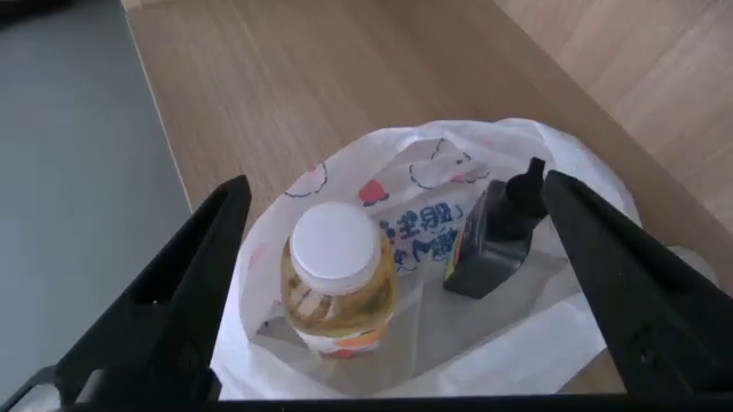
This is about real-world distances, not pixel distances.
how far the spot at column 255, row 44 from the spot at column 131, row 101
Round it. 112 centimetres
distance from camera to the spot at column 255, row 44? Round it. About 47 centimetres.
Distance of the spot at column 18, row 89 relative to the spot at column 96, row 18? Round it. Around 43 centimetres.
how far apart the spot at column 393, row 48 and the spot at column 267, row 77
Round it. Approximately 16 centimetres.
